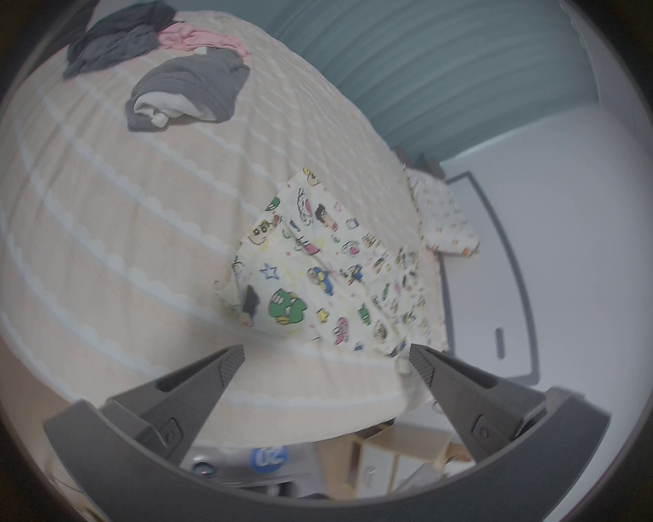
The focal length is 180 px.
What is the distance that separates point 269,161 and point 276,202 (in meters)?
0.09

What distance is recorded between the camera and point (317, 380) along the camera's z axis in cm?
23.0

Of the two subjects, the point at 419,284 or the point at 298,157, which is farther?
the point at 419,284

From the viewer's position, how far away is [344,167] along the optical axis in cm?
47.4

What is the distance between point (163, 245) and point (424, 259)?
897mm

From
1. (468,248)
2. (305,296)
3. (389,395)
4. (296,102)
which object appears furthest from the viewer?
(468,248)

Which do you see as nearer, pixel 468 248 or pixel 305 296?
pixel 305 296

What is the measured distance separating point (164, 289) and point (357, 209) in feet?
1.41

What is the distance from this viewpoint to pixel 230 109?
23.3 centimetres

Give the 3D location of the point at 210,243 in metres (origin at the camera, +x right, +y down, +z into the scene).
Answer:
(-0.136, -0.021, 0.187)

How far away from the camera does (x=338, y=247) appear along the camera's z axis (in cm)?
35.2

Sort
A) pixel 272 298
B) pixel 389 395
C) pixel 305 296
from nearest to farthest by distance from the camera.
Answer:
pixel 272 298 < pixel 305 296 < pixel 389 395

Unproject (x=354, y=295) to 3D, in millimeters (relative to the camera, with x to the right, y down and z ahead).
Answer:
(52, 61, 314)

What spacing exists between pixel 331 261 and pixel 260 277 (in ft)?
0.46

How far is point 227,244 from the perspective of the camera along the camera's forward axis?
201 millimetres

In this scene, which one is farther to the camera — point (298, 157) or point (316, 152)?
point (316, 152)

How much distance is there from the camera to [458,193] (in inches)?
42.74

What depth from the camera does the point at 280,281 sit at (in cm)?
22.0

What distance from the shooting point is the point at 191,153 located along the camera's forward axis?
0.623ft

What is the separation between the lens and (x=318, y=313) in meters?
0.25

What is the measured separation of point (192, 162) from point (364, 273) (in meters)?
0.37

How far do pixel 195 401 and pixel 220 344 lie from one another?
5.42 inches

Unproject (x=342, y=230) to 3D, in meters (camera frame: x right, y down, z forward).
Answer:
(0.036, -0.066, 0.375)
